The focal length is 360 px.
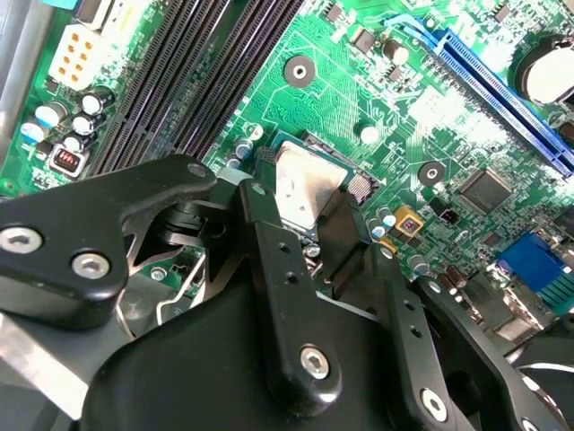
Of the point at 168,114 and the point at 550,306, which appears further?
the point at 550,306

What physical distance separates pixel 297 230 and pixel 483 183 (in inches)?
3.48

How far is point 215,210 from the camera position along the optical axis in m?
0.11

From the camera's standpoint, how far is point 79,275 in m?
0.06

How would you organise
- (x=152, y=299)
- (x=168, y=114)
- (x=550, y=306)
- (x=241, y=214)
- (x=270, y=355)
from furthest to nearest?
(x=152, y=299), (x=550, y=306), (x=168, y=114), (x=241, y=214), (x=270, y=355)

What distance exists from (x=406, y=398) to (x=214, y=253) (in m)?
0.07

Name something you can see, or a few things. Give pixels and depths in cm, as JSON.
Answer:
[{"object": "cpu", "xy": [305, 188], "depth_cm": 15.3}]

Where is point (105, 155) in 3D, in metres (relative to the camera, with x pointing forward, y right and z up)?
(0.142, -0.073, 0.023)

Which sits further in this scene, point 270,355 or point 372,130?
point 372,130

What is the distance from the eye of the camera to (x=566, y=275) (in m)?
0.16

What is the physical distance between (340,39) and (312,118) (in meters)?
0.03

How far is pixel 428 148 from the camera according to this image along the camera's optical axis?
0.15 m

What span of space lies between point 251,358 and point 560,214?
18.2 centimetres

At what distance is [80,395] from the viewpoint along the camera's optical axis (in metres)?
0.06

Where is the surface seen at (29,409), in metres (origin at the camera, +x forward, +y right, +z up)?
(0.200, -0.146, -0.111)

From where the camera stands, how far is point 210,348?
2.55 inches

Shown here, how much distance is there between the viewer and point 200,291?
18.0 centimetres

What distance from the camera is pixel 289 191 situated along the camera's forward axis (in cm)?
15.2
